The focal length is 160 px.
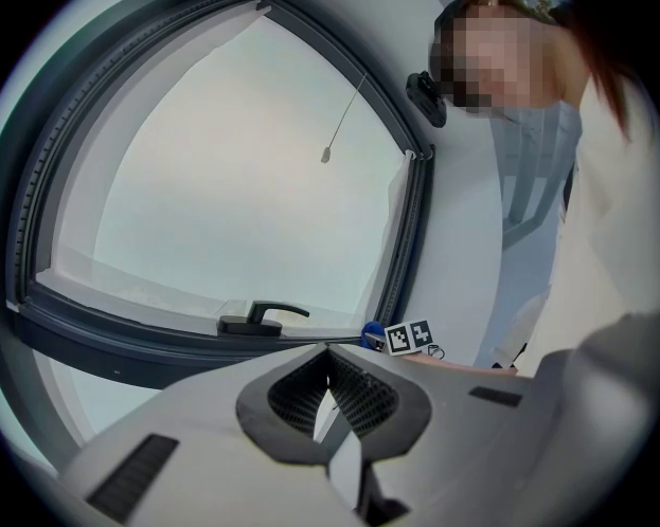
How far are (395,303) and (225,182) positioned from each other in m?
0.538

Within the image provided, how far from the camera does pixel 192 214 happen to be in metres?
0.195

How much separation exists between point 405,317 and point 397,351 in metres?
0.212

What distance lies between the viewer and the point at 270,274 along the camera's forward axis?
0.981 ft

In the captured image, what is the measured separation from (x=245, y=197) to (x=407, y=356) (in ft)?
1.422

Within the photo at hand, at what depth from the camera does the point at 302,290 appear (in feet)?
1.156

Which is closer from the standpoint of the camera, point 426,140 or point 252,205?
point 252,205

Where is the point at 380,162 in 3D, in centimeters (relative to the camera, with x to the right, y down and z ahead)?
(16.9, -33.5, 46.6)

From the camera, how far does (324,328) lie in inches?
16.26

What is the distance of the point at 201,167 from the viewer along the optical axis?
189 millimetres

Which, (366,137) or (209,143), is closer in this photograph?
(209,143)

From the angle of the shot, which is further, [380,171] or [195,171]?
[380,171]

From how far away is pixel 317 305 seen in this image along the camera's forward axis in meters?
0.387

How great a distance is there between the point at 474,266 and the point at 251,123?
0.644 metres

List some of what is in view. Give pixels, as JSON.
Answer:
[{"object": "dark window handle", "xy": [259, 316]}]

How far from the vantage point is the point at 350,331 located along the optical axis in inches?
17.89

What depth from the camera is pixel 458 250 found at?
1.395 ft

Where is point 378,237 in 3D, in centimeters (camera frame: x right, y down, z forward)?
(16.0, -8.5, 51.0)
